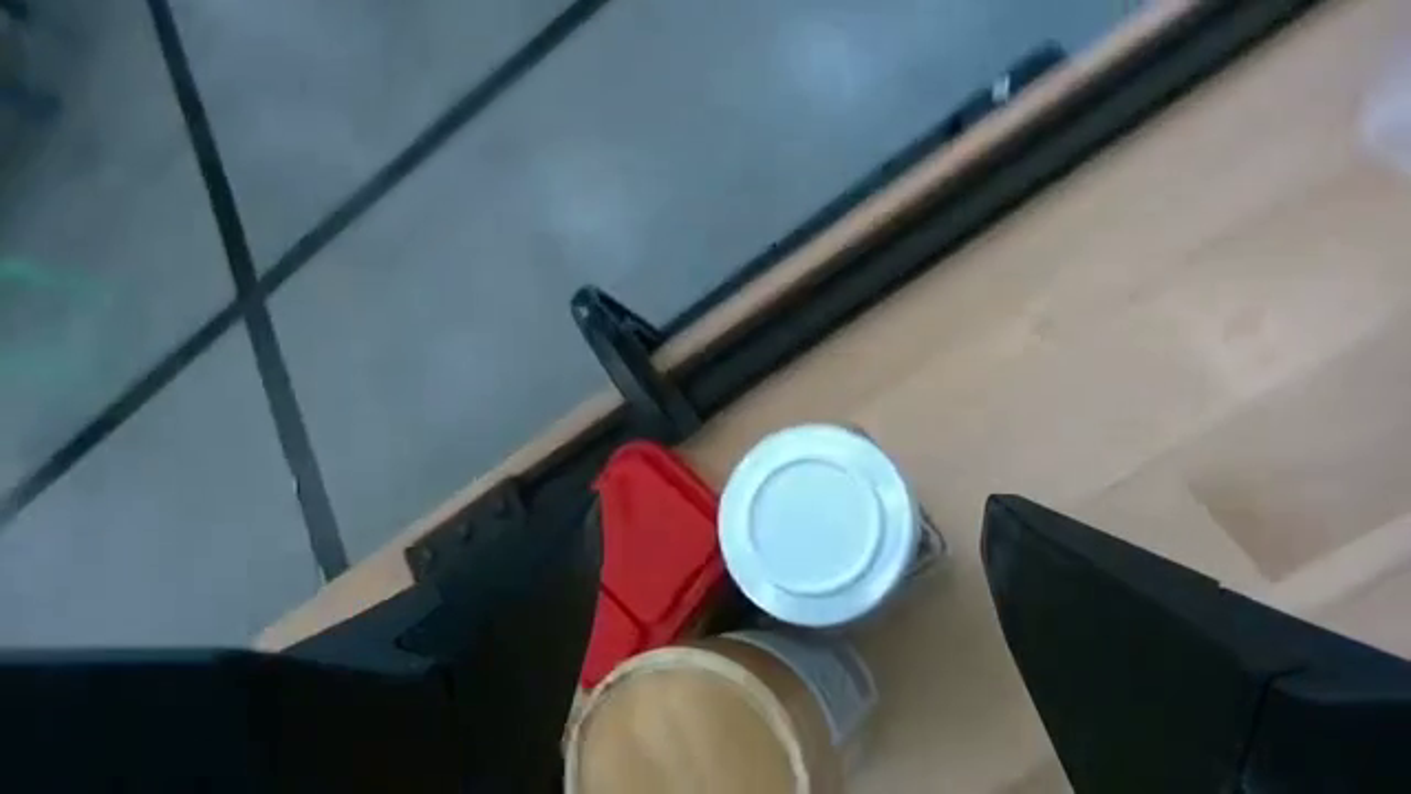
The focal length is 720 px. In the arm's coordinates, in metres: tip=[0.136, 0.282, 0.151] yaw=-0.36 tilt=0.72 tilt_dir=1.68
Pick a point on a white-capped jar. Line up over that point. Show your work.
White-capped jar: pixel (819, 526)
Going straight down, the gripper lands at: (845, 551)
Gap right in the image ≈ -0.007 m
Gap up in the image ≈ 0.006 m
Image right, in the arm's axes = (cos(yaw), sin(yaw)) = (cos(-0.36), sin(-0.36)) = (0.936, -0.352)
Image up, in the arm's axes = (-sin(yaw), cos(yaw)) = (0.352, 0.936)
Move = gap right × image right + gap up × image up = -0.007 × (0.936, -0.352) + 0.006 × (0.352, 0.936) = (-0.004, 0.008) m
Goal = tip + move = (0.136, 0.282) + (-0.004, 0.008) = (0.132, 0.290) m
Length of the move = √((-0.004)² + 0.008²) = 0.009 m
Already lined up (within 0.02 m)? 0.009 < 0.02, so yes
